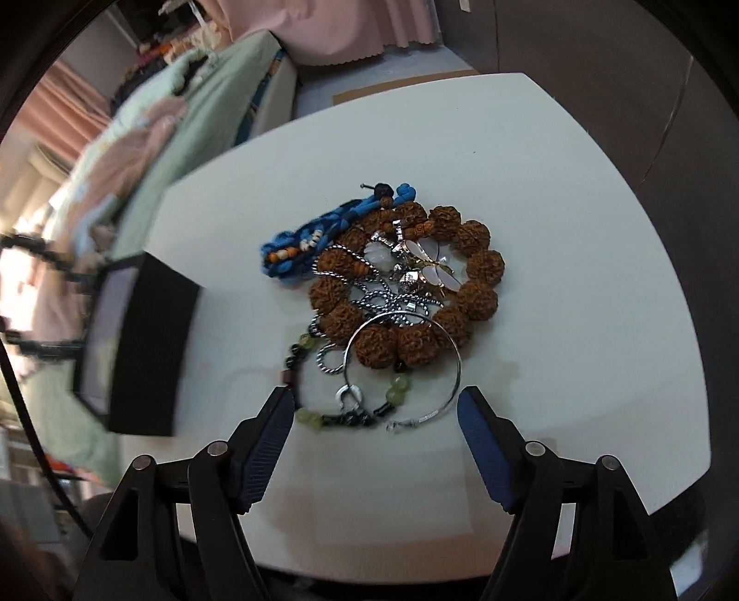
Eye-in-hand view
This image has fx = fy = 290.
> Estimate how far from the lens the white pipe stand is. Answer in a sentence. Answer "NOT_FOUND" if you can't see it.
NOT_FOUND
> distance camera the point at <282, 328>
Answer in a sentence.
The point at <282, 328> sits about 15.7cm away.
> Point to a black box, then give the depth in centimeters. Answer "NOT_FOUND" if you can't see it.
<139, 342>, 13.7cm
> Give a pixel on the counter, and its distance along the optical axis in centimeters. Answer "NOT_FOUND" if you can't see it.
<554, 231>, 12.9cm
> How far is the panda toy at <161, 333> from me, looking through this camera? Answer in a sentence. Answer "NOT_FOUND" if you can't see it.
NOT_FOUND
